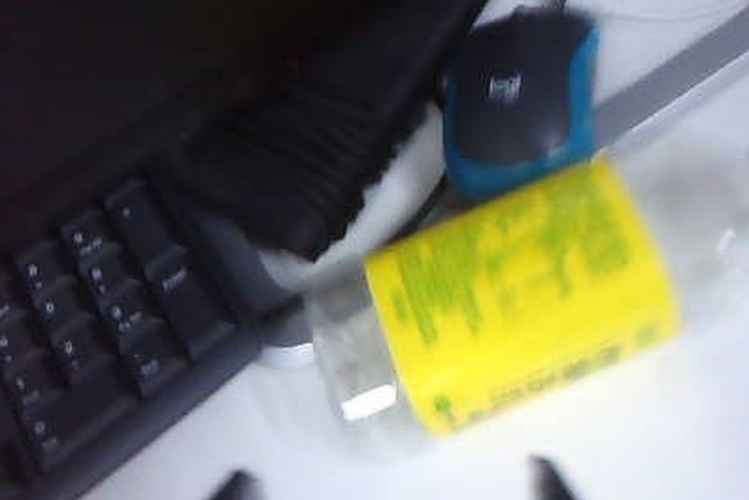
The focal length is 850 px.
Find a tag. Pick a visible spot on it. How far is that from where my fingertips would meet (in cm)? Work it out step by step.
Where the fingertips would meet: pixel (396, 488), depth ≈ 9.5 cm
Tag: pixel (542, 285), depth ≈ 24.6 cm
Ahead = object depth - fingertip depth = 24.6 - 9.5 = 15.1 cm
Right of the fingertips ≈ 2.7 cm
Down from the fingertips ≈ 0.2 cm
Straight-line distance = sqrt(ahead^2 + right^2 + down^2) = sqrt(15.1^2 + 2.7^2 + 0.2^2) = 15.3 cm
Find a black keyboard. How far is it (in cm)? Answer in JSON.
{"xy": [21, 380], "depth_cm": 29.1}
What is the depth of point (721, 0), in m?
0.348
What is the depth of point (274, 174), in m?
0.308
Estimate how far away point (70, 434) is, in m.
0.279
